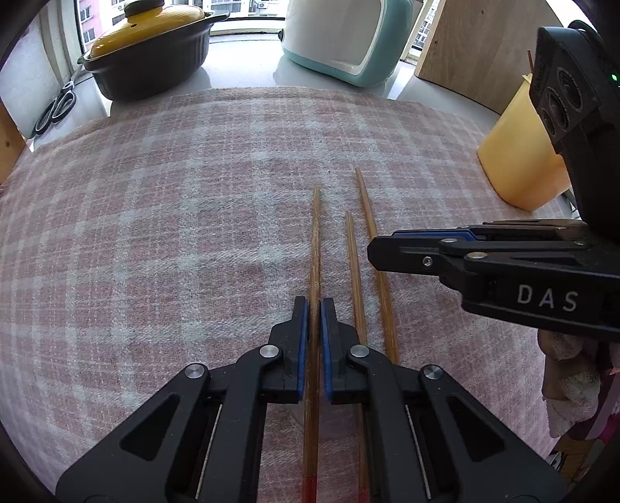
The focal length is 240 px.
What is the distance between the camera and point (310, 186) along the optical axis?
0.164 meters

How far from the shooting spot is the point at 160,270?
12.0cm

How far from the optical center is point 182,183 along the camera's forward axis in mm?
146

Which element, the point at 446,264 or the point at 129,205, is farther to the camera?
the point at 129,205

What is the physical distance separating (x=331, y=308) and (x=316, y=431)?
6.9 centimetres

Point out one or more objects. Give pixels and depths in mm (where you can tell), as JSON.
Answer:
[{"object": "wooden board", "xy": [472, 50]}, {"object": "yellow plastic holder", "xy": [515, 154]}, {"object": "yellow lid", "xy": [150, 24]}, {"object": "pink plaid cloth", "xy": [154, 240], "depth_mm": 126}]

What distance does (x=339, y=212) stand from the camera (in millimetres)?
159

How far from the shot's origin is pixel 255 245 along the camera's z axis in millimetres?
138

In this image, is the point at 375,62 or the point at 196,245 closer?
the point at 196,245

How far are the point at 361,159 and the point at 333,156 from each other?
24 millimetres

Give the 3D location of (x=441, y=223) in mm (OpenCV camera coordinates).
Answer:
(107, -17, 175)

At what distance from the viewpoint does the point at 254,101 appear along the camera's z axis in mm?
196

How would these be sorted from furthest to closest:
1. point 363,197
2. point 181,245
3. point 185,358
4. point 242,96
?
point 242,96
point 363,197
point 181,245
point 185,358

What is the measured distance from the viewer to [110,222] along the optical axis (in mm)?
122

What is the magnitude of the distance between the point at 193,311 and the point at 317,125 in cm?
17.8

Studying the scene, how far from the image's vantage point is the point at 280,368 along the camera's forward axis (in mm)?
74

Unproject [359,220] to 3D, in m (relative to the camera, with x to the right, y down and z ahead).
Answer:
(0.033, -0.016, 0.160)

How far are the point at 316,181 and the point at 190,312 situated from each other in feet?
0.391
